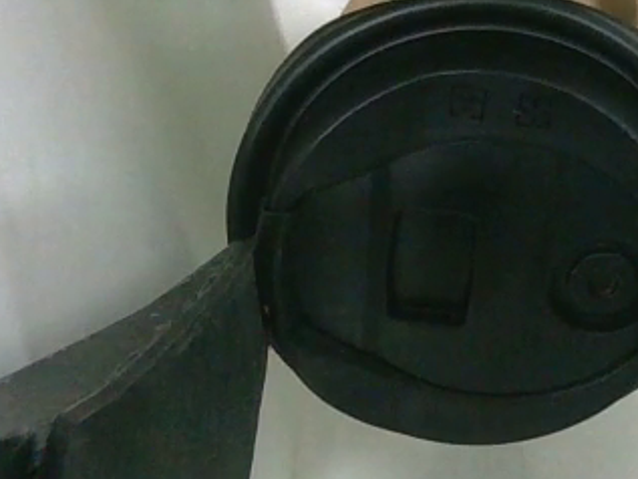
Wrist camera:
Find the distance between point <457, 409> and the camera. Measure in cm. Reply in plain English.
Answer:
Point <457, 409> has a depth from the camera of 15.1 centimeters.
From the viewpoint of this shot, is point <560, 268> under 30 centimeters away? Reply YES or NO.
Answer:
YES.
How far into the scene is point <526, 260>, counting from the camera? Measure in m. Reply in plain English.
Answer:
Measured from the camera, point <526, 260> is 0.137 meters away.
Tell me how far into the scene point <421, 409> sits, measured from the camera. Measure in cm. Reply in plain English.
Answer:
Point <421, 409> appears at a camera distance of 15.2 centimeters.
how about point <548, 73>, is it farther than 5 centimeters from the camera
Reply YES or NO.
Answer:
YES.
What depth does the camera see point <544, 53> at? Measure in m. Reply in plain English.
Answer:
From where the picture was taken, point <544, 53> is about 0.127 meters away.
